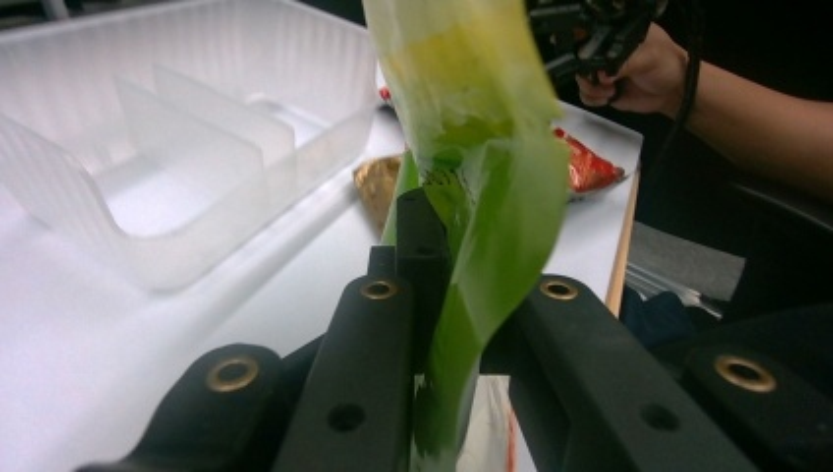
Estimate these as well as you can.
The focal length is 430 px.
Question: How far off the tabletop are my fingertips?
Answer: The tips are 5.1 inches up.

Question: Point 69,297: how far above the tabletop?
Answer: It's 0.0 inches up.

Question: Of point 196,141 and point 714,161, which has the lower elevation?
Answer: It's point 714,161.

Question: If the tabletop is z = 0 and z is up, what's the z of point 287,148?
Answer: It's 2.0 inches up.

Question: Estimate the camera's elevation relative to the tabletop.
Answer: The camera is at 8.2 inches.

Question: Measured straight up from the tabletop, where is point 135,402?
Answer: Its height is 0.0 inches.

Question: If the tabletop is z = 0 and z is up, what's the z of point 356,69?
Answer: Its height is 2.5 inches.

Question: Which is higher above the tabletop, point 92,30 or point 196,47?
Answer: It's point 92,30.

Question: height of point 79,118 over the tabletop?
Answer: Its height is 1.6 inches.

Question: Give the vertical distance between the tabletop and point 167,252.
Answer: Its height is 1.5 inches.

